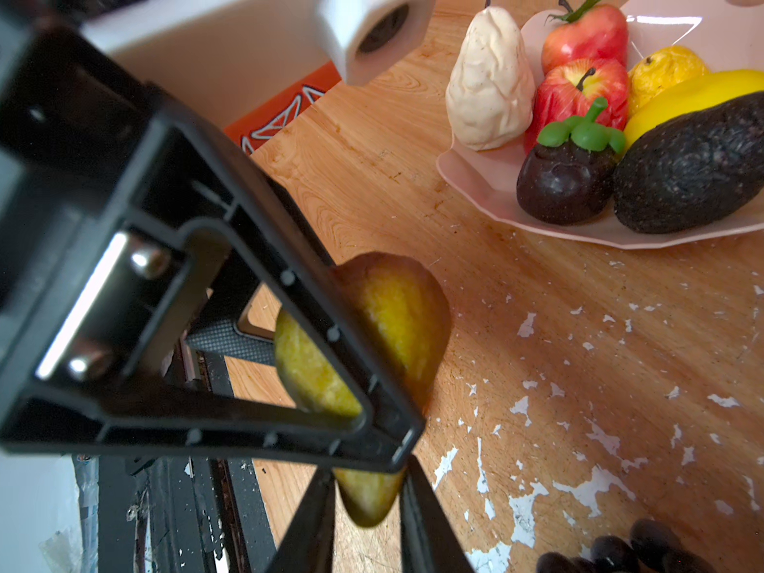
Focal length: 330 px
1. How big is the gap between the gripper tips and the dark round fruit seen at (x=655, y=539), in cm? No need to be exact.
14
2. Which way is the wrinkled yellow fruit seen at (x=674, y=64) from the hand, and how far along each of the hand's axes, in cm? No need to be exact.
21 right, 12 up, 21 forward
3. Checking alignment with the red apple seen at (x=583, y=80): does the arm go left or right?
right
4. Check the distance from my fingertips to the avocado seen at (x=694, y=170). Report lengths in cm. No need to be exact.
20
